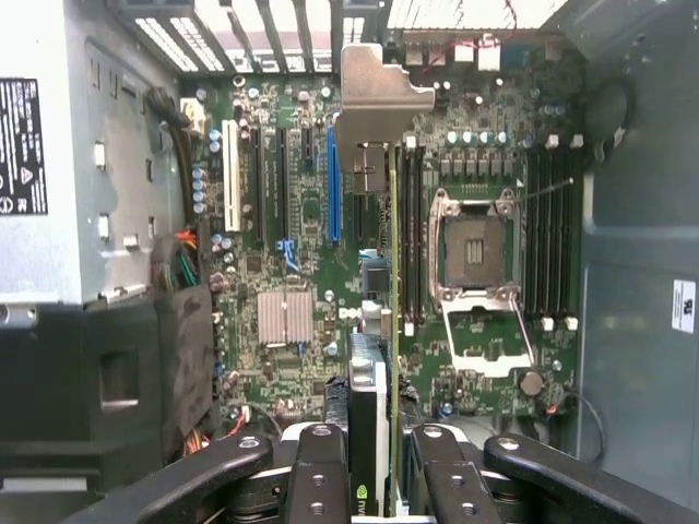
1. Next, the distance between the CPU socket at <474, 247> and the gpu at <374, 382>. Answer in metres.
0.257 m.
2. Tell me which of the CPU socket at <474, 247> and the black box at <97, 382> sits nearer to the lens.
The black box.
3. How far is the black box at <97, 382> to the surface at <476, 245> in metres?
0.283 m.
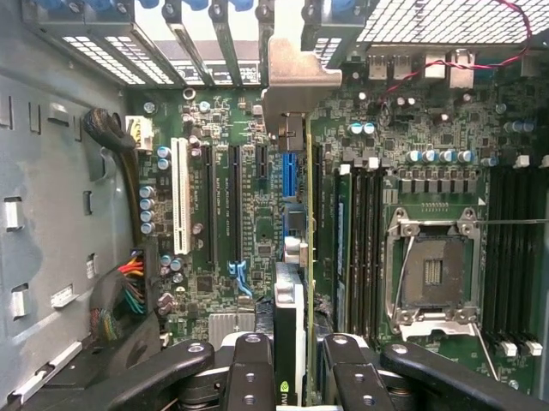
4. Next, the distance between the motherboard at <223, 137> and the surface at <140, 66>. Answer in metres.
0.076 m.
5. Tell me which of the surface at <165, 273> and the surface at <140, 66> sits nearer to the lens.
The surface at <140, 66>.
6. How far is the surface at <71, 86> to the surface at <177, 253> in metres?
0.126 m.
